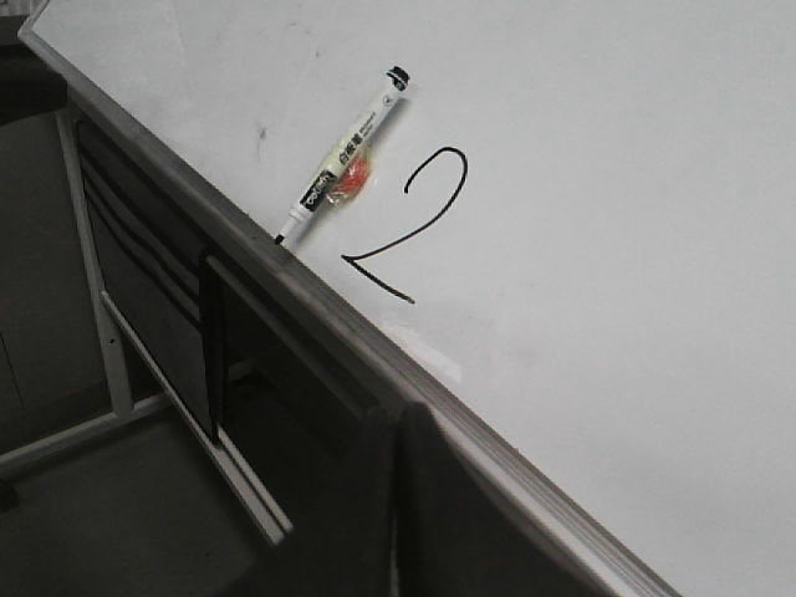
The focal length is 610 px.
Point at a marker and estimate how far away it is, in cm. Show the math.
Location: (350, 146)
Edges: (277, 243), (403, 71)
Size in the image = sqrt((403 - 277)**2 + (243 - 71)**2) = 213 px
Actual size ~ 13.5 cm
Distance from the camera = focal length * actual size / size in the image = 610 * 13.5 / 213 = 38.7 cm
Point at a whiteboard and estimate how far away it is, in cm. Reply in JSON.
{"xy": [601, 285], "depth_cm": 29.6}
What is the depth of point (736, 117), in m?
0.29
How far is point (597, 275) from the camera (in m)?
0.30
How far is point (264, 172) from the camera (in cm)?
45.8
